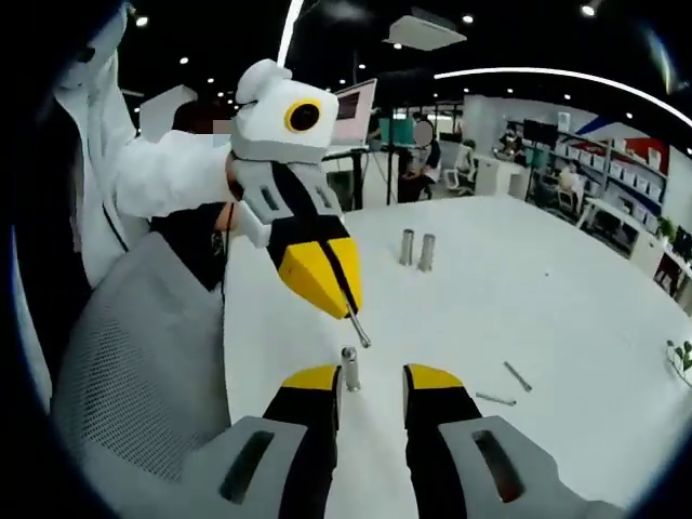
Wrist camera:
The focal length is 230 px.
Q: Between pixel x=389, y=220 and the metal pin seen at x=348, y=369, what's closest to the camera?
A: the metal pin seen at x=348, y=369
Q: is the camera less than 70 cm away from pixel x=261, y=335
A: yes
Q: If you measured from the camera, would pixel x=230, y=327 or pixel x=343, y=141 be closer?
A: pixel x=230, y=327
